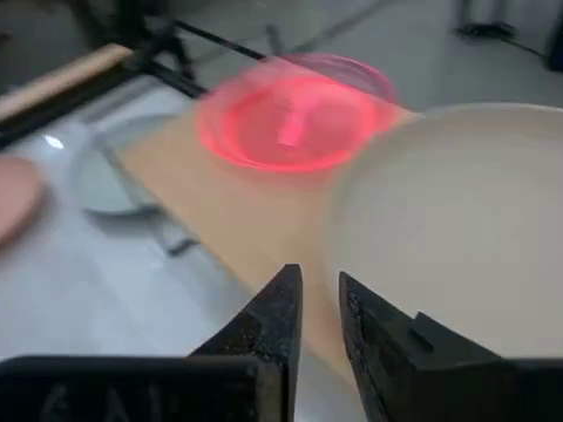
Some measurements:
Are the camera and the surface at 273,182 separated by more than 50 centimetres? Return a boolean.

False

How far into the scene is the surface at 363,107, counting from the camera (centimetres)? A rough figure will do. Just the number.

31

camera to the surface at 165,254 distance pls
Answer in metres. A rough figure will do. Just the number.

0.43

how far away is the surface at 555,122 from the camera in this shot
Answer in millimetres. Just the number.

239

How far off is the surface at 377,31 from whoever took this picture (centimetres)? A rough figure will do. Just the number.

258

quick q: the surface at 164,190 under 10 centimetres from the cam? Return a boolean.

False

